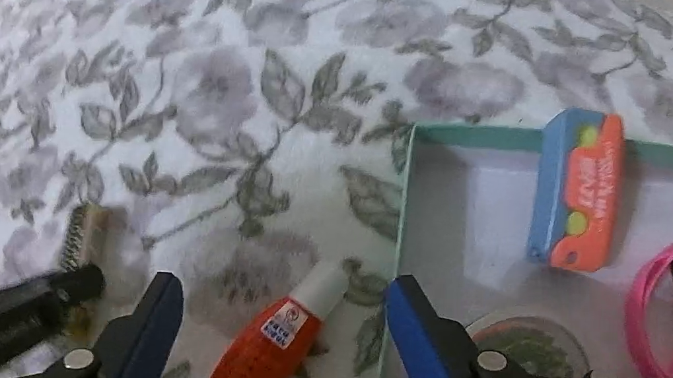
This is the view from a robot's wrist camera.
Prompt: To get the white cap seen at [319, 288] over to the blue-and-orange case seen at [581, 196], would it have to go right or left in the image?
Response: right

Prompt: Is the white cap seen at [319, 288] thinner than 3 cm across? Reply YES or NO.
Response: YES

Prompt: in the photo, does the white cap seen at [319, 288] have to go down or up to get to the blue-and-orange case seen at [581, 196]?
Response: up

